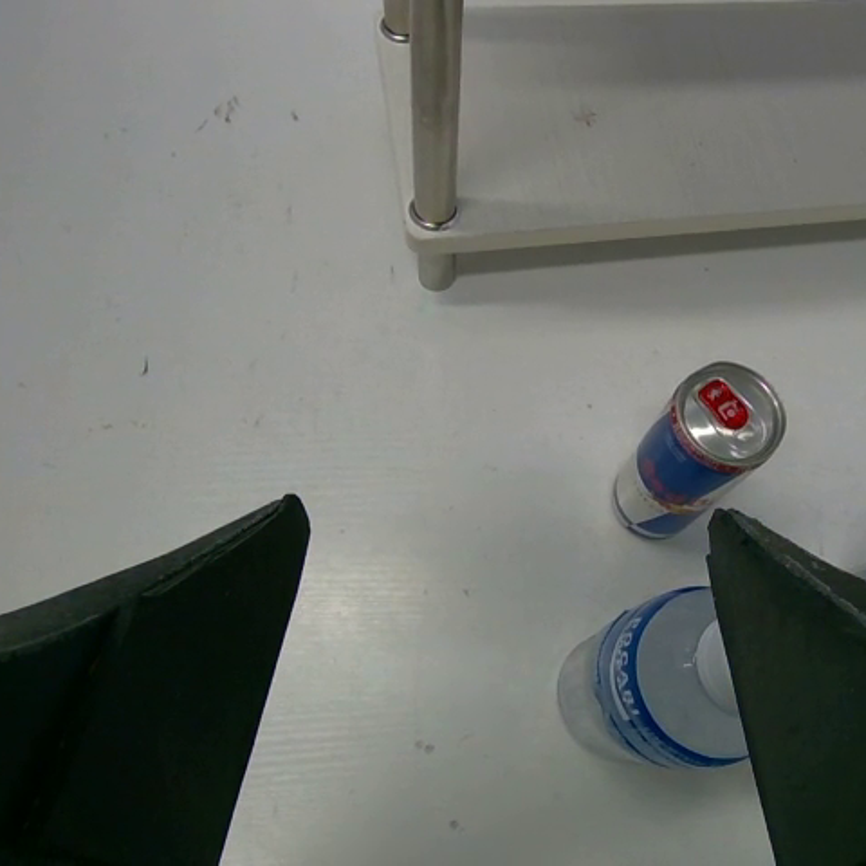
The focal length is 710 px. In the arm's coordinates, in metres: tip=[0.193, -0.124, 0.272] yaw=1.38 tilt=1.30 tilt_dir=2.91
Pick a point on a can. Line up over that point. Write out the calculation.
Can: at (718, 428)
Going straight down, the gripper lands at: (452, 658)
Gap right in the picture ≈ 0.107 m
Gap up in the picture ≈ 0.088 m
Picture right, in the arm's axes = (cos(yaw), sin(yaw)) = (cos(1.38), sin(1.38)) = (0.190, 0.982)
Picture up, in the arm's axes = (-sin(yaw), cos(yaw)) = (-0.982, 0.190)
Move = gap right × picture right + gap up × picture up = 0.107 × (0.190, 0.982) + 0.088 × (-0.982, 0.190) = (-0.066, 0.122) m
New position = tip + move = (0.193, -0.124) + (-0.066, 0.122) = (0.127, -0.002) m
Length of the move = √((-0.066)² + 0.122²) = 0.139 m
Lined up before the move (within 0.02 m)? 0.139 ≥ 0.02, so no
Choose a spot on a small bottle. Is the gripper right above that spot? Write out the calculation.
Small bottle: at (646, 695)
Going straight down, the gripper lands at: (452, 658)
Gap right in the picture ≈ 0.060 m
Gap up in the picture ≈ -0.027 m
Picture right, in the arm's axes = (cos(yaw), sin(yaw)) = (cos(1.38), sin(1.38)) = (0.190, 0.982)
Picture up, in the arm's axes = (-sin(yaw), cos(yaw)) = (-0.982, 0.190)
Move = gap right × picture right + gap up × picture up = 0.060 × (0.190, 0.982) + (-0.027) × (-0.982, 0.190) = (0.038, 0.054) m
New position = tip + move = (0.193, -0.124) + (0.038, 0.054) = (0.231, -0.070) m
Length of the move = √(0.038² + 0.054²) = 0.066 m
Lined up (within 0.02 m)? 0.066 ≥ 0.02, so no
